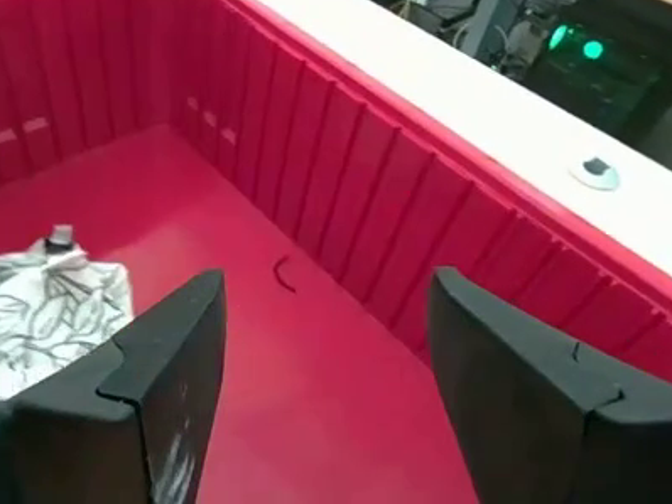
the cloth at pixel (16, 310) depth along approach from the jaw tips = 26.6 cm.
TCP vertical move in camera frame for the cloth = Down.
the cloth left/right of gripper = Left.
